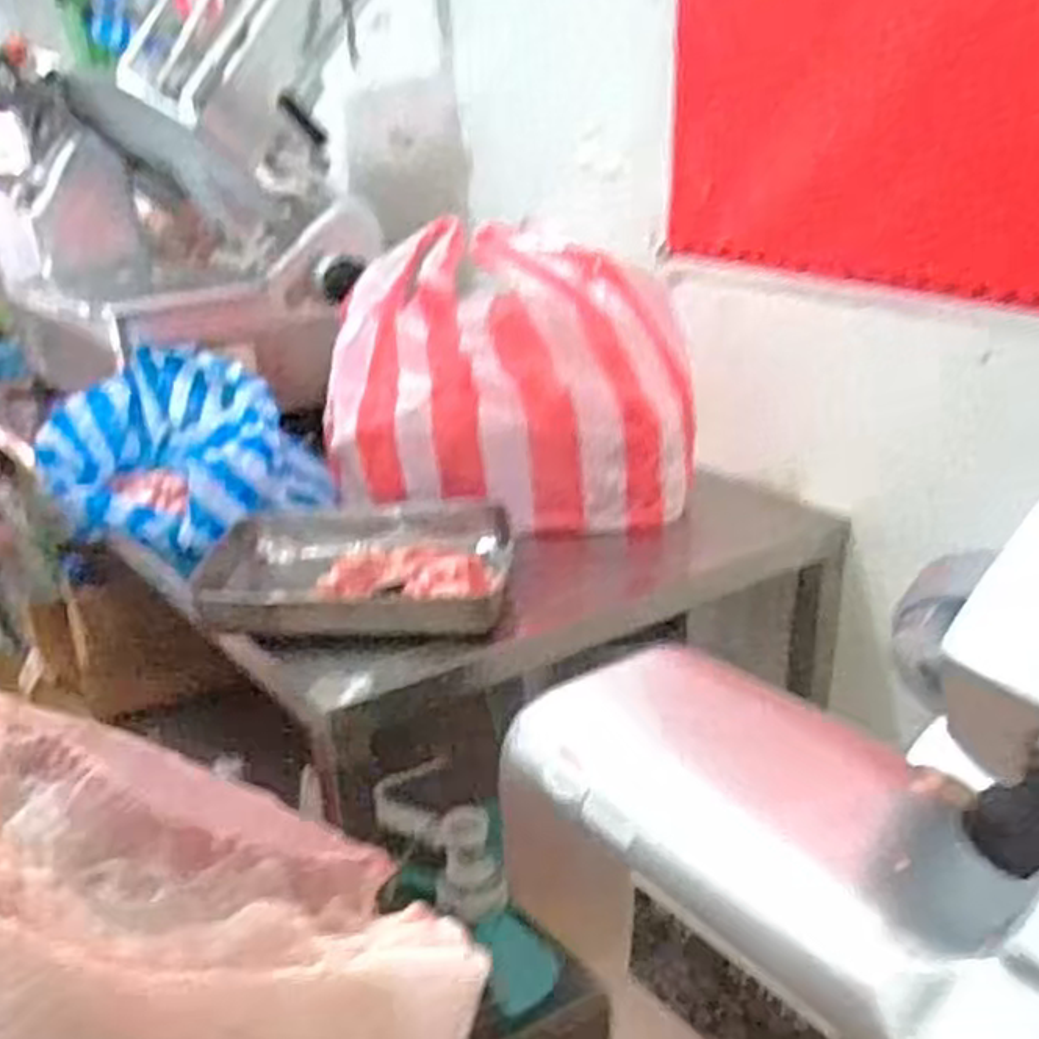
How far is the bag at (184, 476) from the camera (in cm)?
127.1
